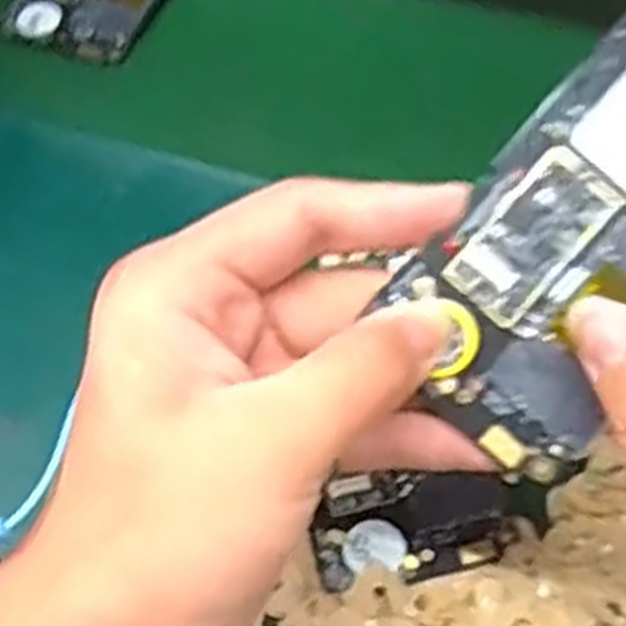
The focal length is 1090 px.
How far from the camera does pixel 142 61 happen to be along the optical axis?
484 mm

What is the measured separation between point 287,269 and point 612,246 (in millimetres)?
85

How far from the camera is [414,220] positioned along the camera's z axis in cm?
28.5

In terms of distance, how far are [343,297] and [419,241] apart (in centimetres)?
2.5

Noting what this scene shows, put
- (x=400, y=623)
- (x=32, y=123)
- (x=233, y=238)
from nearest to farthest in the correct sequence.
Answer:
(x=233, y=238)
(x=400, y=623)
(x=32, y=123)

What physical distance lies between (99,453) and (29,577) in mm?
34

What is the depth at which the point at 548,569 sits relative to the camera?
1.144 ft

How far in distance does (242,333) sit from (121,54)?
0.248 metres

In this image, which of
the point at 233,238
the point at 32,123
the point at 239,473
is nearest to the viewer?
the point at 239,473

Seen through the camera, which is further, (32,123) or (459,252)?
(32,123)

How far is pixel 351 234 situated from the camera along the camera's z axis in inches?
11.06

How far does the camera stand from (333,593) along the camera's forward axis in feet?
1.136

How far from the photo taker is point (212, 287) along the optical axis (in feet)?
0.870

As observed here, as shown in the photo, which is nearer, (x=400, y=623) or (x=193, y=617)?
(x=193, y=617)

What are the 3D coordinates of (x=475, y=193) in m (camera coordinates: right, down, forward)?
(0.042, -0.031, 0.287)

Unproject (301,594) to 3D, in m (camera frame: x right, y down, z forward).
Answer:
(-0.004, 0.091, 0.349)

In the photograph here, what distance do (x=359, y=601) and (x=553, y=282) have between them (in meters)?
0.123

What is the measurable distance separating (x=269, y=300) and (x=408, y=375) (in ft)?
0.139

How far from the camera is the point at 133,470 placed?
0.802 feet

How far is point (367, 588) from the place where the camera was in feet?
1.128

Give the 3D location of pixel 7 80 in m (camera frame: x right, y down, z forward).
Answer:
(-0.128, -0.098, 0.463)

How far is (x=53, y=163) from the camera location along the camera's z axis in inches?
17.61

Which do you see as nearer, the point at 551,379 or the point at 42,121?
the point at 551,379
